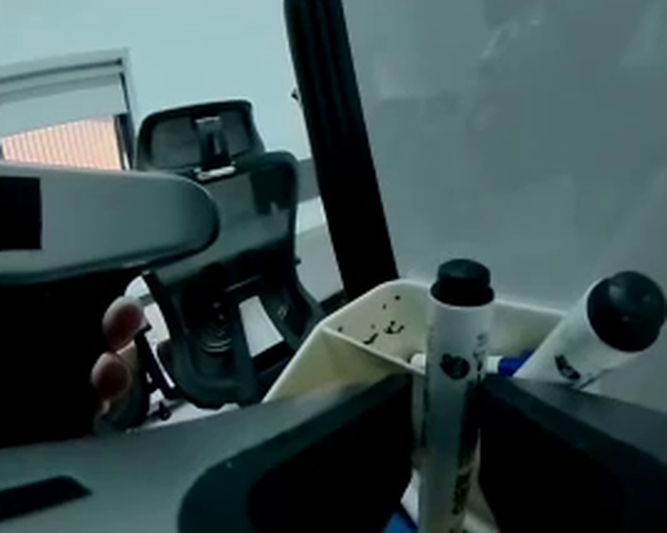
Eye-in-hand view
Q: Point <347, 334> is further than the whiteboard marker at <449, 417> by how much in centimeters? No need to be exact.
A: 9 cm
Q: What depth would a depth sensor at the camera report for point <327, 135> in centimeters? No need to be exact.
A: 19 cm
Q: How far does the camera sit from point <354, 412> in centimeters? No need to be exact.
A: 9 cm
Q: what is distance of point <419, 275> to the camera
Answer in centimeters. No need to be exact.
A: 19 cm
